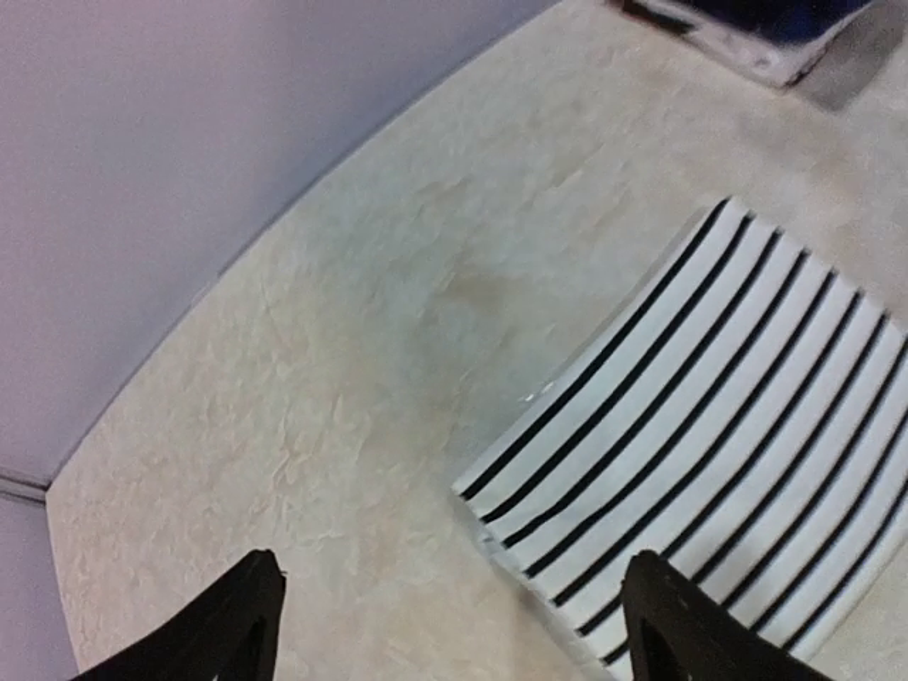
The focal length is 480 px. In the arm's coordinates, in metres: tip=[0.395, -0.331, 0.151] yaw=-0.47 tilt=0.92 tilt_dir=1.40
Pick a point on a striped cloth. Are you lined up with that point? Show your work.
Striped cloth: at (720, 436)
Spot straight below the gripper: (558, 558)
Gap right in the image ≈ 0.084 m
Gap up in the image ≈ 0.051 m
Image right, in the arm's axes = (cos(yaw), sin(yaw)) = (cos(-0.47), sin(-0.47)) = (0.892, -0.453)
Image up, in the arm's axes = (-sin(yaw), cos(yaw)) = (0.453, 0.892)
Move = gap right × image right + gap up × image up = 0.084 × (0.892, -0.453) + 0.051 × (0.453, 0.892) = (0.098, 0.007) m
Goal = tip + move = (0.395, -0.331) + (0.098, 0.007) = (0.493, -0.324) m
Length of the move = √(0.098² + 0.007²) = 0.098 m
Lined up (within 0.02 m)? 0.098 ≥ 0.02, so no
